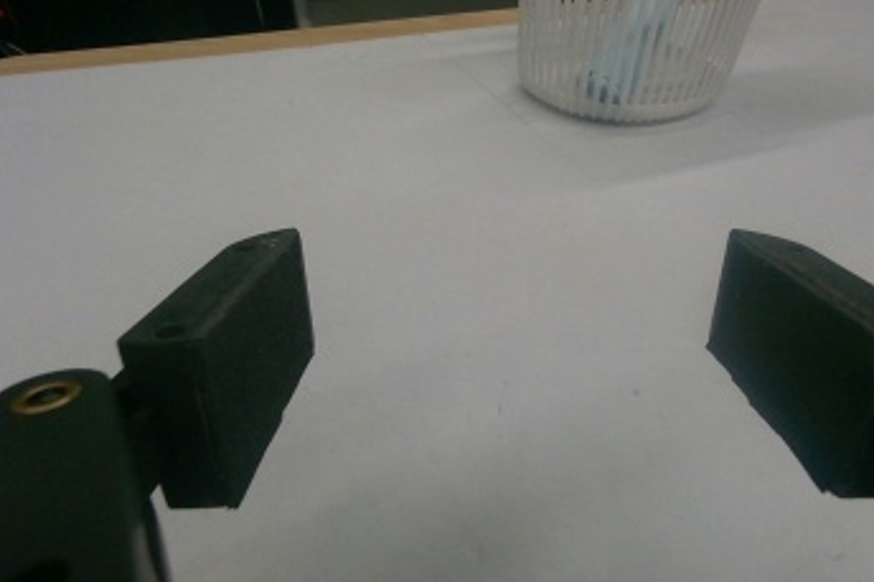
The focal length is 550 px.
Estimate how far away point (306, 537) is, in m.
0.129
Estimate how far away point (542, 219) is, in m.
0.230
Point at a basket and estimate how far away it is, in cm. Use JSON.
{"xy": [641, 59], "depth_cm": 27.1}
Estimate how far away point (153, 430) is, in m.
0.071
